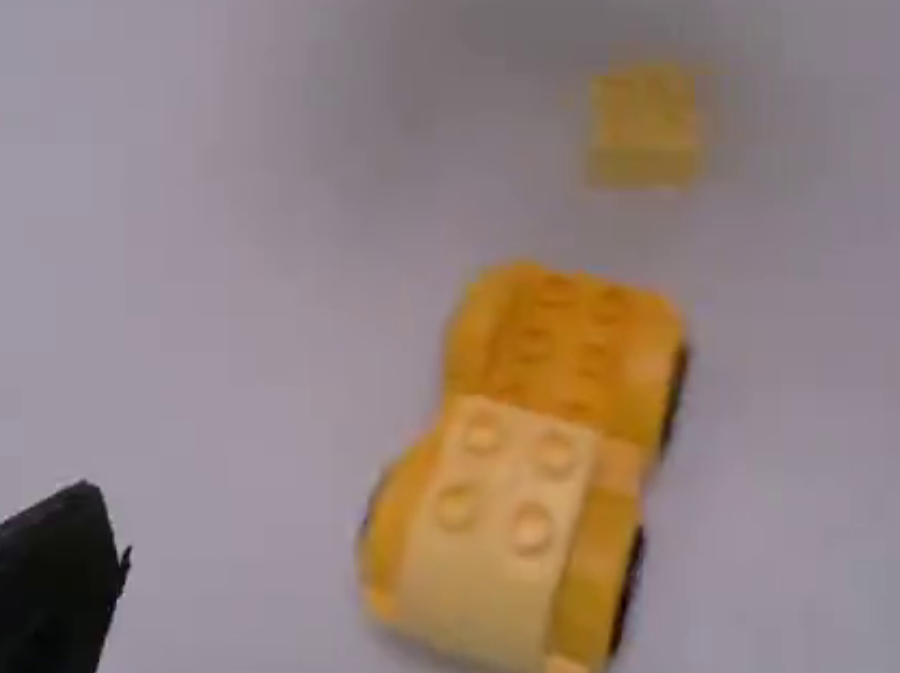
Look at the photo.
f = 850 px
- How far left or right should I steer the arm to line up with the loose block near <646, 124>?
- Right 3.7 cm
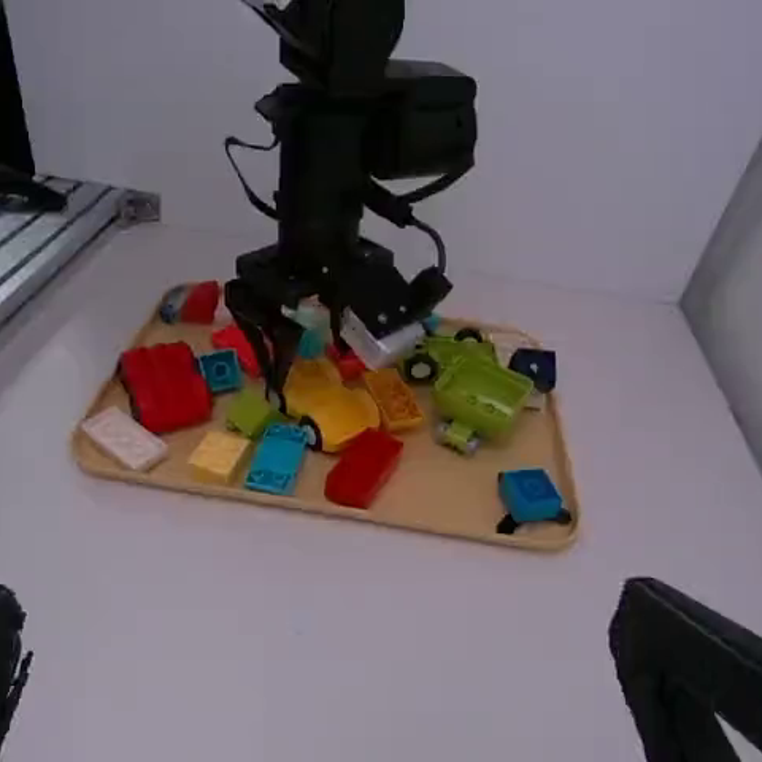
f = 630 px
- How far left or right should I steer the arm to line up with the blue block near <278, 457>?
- Left 3.0 cm
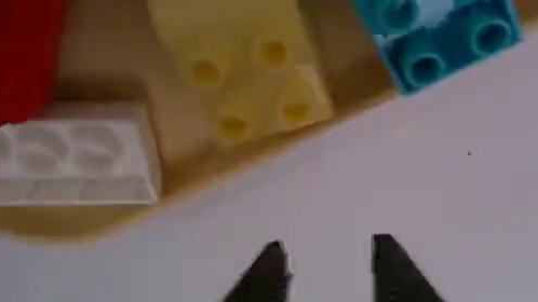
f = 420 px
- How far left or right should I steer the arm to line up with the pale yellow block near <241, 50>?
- Left 2.1 cm
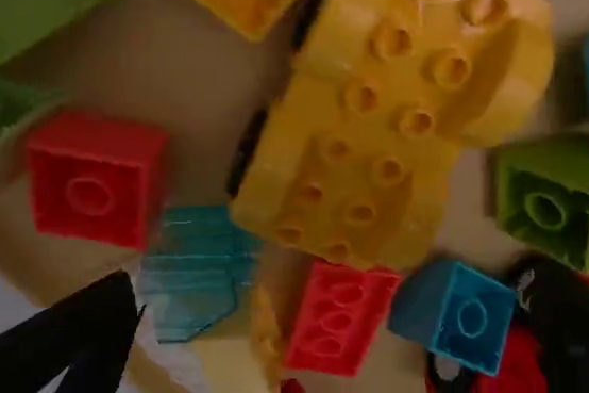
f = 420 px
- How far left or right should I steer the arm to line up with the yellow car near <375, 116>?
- Right 1.1 cm
